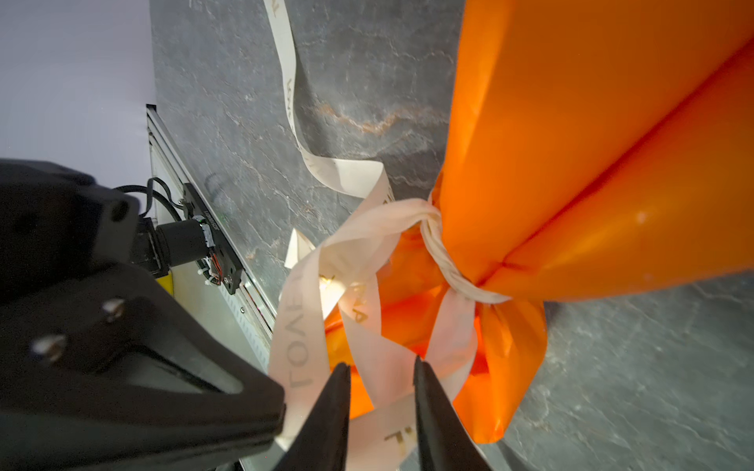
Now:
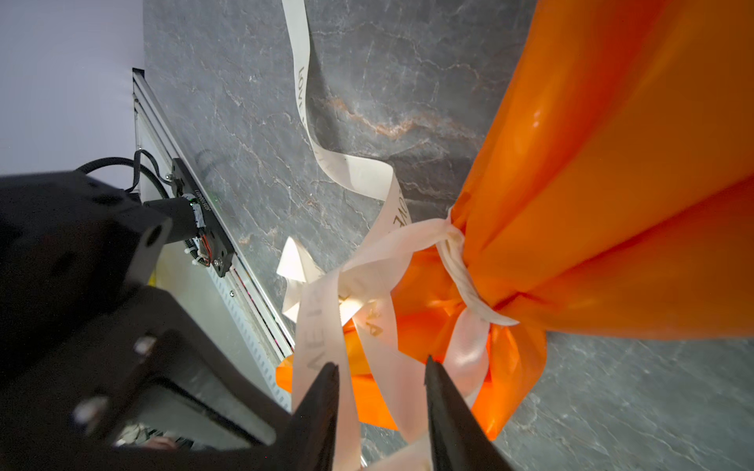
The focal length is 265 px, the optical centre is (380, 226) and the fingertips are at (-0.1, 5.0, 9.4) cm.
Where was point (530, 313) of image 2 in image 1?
[511, 284]
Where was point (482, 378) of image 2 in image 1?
[471, 363]
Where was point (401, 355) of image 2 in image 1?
[383, 339]
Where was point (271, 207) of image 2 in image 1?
[272, 218]
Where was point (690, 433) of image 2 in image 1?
[716, 416]
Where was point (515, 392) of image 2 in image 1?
[516, 382]
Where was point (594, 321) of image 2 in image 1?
[573, 281]
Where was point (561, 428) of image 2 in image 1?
[575, 421]
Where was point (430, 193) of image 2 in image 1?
[418, 184]
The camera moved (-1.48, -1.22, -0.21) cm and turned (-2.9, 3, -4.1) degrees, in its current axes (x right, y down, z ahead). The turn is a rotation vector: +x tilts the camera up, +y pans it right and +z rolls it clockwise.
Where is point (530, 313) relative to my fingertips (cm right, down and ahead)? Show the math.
In image 1: (511, 284)
Lens distortion: small
With the camera's turn undone = (511, 284) rotated by (2.9, -3, 4.1) degrees = (489, 277)
Shift in x = 489 - 530 = -41 px
Pixels from centre = 489 - 380 = 109 px
Depth = (focal length · move right - pixels from centre · move ahead) / shift = (265 · (-1.48) - 109 · (-0.21)) / (-41) = (-392.2 - (-22.89)) / (-41) = -369.31 / (-41) = 9.0 cm
Right of the camera ≈ 5.1 cm
Down from the camera ≈ 2.8 cm
Offset = (right, down, depth) - fingertips = (5.1, 2.8, 9.0) - (-0.1, 5.0, 9.4) = (5.2, -2.2, -0.4) cm
Would the fingertips close on that exact spot? no
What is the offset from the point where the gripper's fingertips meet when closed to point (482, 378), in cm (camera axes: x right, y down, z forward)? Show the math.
In image 1: (471, 363)
Lens distortion: small
With the camera's turn undone = (471, 363) rotated by (2.9, -3, 4.1) degrees = (445, 350)
Shift in x = 445 - 482 = -37 px
Pixels from centre = 445 - 380 = 65 px
Depth = (focal length · move right - pixels from centre · move ahead) / shift = (265 · (-1.48) - 65 · (-0.21)) / (-37) = (-392.2 - (-13.65)) / (-37) = -378.55 / (-37) = 10.2 cm
Right of the camera ≈ 3.9 cm
Down from the camera ≈ 5.5 cm
Offset = (right, down, depth) - fingertips = (3.9, 5.5, 10.2) - (-0.1, 5.0, 9.4) = (4.0, 0.5, 0.8) cm
Would the fingertips close on that exact spot? maybe
